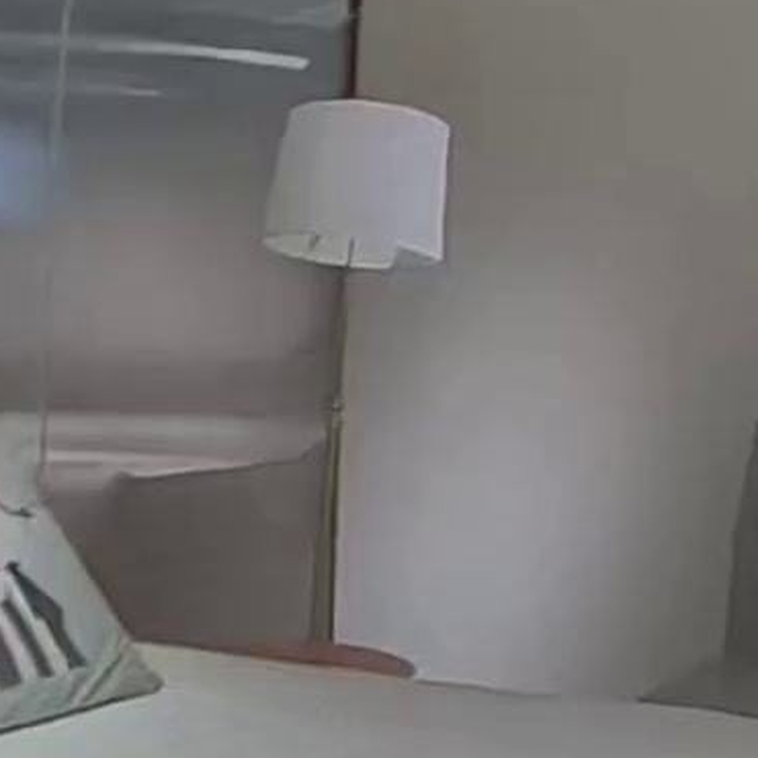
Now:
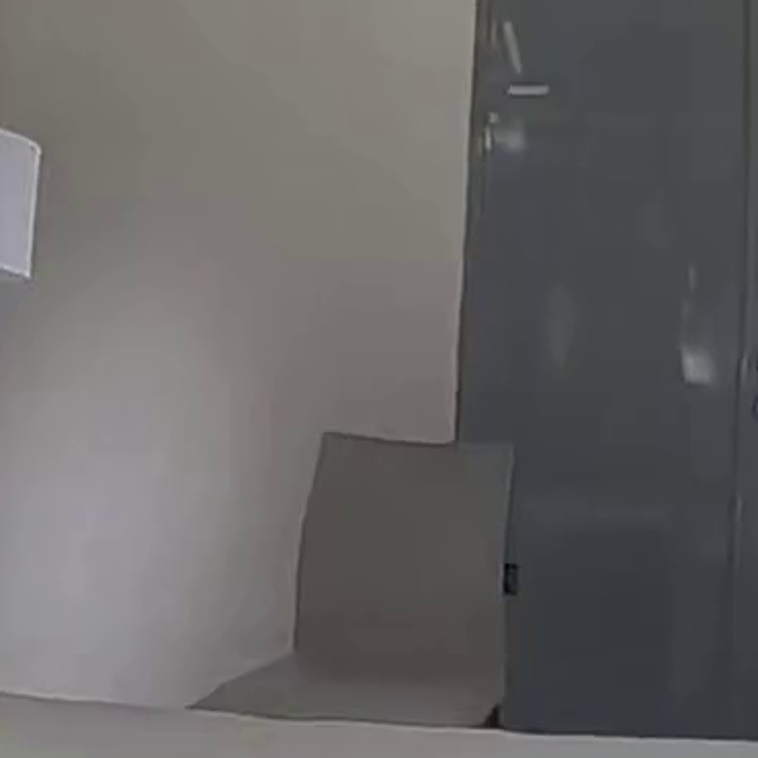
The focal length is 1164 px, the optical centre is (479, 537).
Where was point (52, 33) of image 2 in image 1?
[432, 23]
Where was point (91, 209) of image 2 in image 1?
[490, 194]
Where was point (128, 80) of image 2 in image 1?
[517, 64]
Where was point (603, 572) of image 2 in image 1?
out of view
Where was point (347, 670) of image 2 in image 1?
out of view
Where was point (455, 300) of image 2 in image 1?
out of view
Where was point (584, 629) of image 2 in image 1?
out of view
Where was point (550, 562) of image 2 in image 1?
out of view
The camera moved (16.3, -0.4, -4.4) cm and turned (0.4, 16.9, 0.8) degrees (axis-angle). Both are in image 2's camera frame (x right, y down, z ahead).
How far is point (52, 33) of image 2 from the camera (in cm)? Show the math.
In image 1: (432, 23)
Lens distortion: too large to triangulate
Estimated depth ≈ 282.4 cm
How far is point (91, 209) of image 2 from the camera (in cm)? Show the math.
In image 1: (490, 194)
Lens distortion: too large to triangulate
Estimated depth ≈ 283.9 cm
